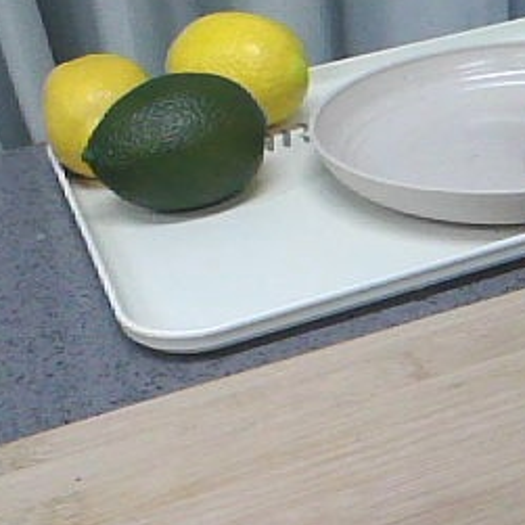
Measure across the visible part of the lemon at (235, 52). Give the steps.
True size ≈ 7.4 cm
Edge pixels: (187, 27), (306, 90)
Apparent size = sqrt((306 - 187)^2 + (90 - 27)^2) = 135 px
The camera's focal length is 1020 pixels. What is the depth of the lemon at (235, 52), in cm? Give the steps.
Depth = focal length * true size / apparent size = 1020 * 7.4 / 135 = 55.9 cm
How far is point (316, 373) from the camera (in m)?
0.35
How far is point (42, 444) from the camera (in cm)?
33.4
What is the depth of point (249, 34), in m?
0.55
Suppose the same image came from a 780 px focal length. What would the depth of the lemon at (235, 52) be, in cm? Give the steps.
Depth = focal length * true size / apparent size = 780 * 7.4 / 135 = 42.8 cm
